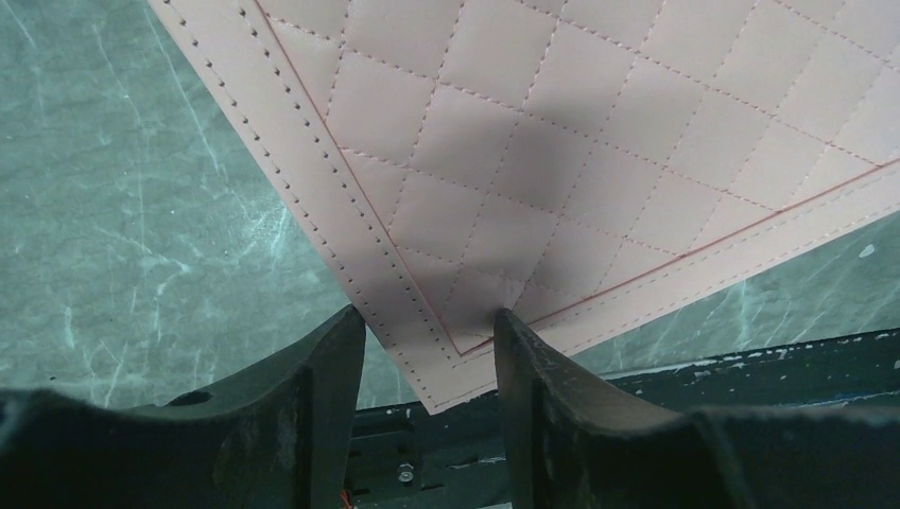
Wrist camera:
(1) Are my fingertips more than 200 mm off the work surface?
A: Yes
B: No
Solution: B: No
